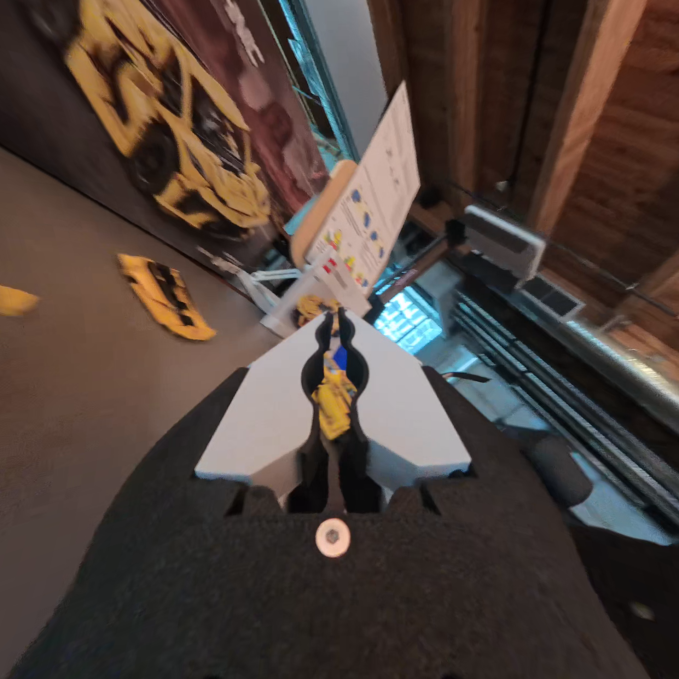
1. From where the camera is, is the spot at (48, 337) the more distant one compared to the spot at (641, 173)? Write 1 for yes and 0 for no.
0
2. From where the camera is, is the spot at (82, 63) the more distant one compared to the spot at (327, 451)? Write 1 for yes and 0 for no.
0
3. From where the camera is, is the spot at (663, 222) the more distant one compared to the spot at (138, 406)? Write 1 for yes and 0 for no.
1
